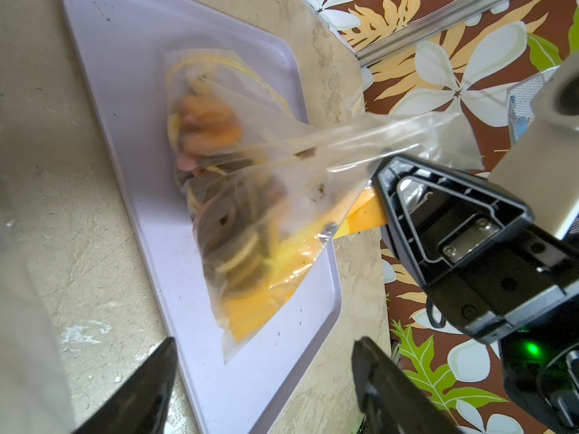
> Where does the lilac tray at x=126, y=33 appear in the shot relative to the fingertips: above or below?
The lilac tray at x=126, y=33 appears above the fingertips in the shot.
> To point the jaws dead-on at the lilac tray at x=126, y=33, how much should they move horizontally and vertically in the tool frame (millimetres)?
It's 103 mm to the left and 118 mm up in the gripper's frame.
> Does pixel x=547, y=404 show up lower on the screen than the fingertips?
Yes.
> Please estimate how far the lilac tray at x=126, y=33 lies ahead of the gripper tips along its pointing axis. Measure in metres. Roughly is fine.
I'd say 0.15 m.
